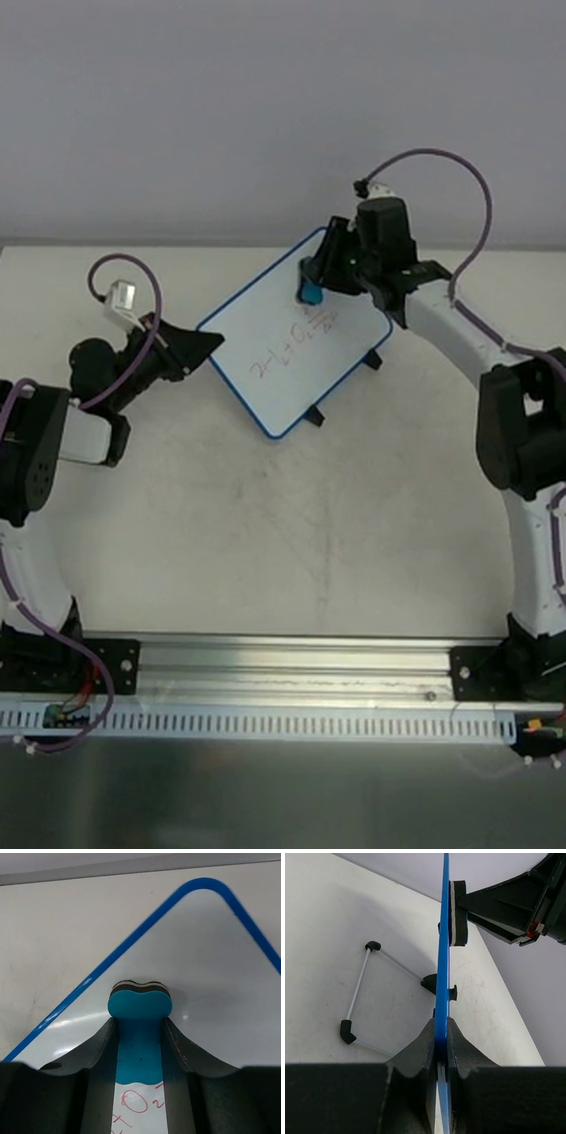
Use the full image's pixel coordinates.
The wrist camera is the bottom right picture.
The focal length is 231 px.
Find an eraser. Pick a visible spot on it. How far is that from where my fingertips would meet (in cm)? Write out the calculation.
Where the fingertips would meet: pixel (441, 1023), depth ≈ 14.9 cm
Eraser: pixel (458, 912), depth ≈ 24.7 cm
Ahead = object depth − fingertip depth = 24.7 − 14.9 = 9.8 cm
Right of the fingertips ≈ 1.7 cm
Down from the fingertips ≈ -10.8 cm
Distance = √(ahead² + right² + down²) = √(9.8² + 1.7² + (-10.8)²) = 14.7 cm
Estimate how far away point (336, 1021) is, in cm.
23.5
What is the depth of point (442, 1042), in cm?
10.5
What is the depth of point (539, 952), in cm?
77.8
